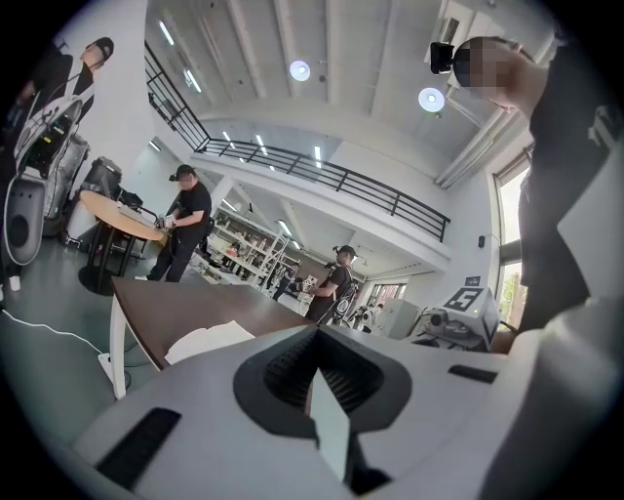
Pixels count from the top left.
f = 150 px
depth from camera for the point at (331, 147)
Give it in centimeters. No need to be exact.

503 centimeters

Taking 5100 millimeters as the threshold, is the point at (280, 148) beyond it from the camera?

No

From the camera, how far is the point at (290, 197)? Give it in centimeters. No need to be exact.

285 centimeters

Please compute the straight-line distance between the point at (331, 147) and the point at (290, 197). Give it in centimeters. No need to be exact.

386 centimeters

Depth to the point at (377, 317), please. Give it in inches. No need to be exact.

133 inches

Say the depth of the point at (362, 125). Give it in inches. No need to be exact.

121 inches

